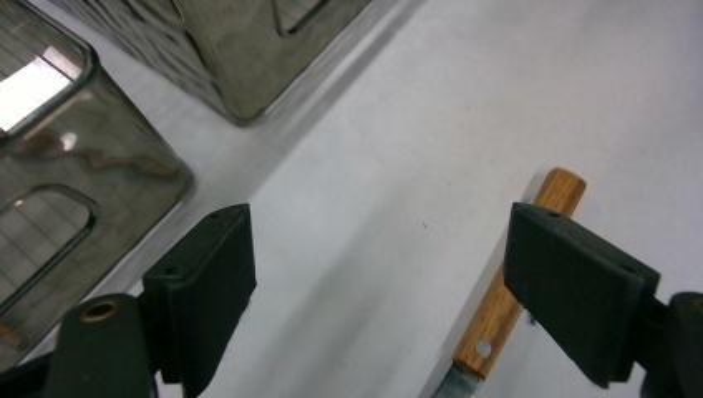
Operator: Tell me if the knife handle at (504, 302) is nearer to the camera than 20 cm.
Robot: Yes.
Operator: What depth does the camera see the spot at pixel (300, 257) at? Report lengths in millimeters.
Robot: 154 mm.
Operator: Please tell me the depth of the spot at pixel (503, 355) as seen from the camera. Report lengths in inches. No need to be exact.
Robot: 5 in.
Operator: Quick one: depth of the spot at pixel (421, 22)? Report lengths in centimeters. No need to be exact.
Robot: 20 cm.
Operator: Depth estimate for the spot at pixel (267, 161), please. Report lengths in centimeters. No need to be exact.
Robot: 17 cm.
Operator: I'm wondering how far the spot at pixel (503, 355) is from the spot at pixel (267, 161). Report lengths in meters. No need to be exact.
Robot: 0.13 m.
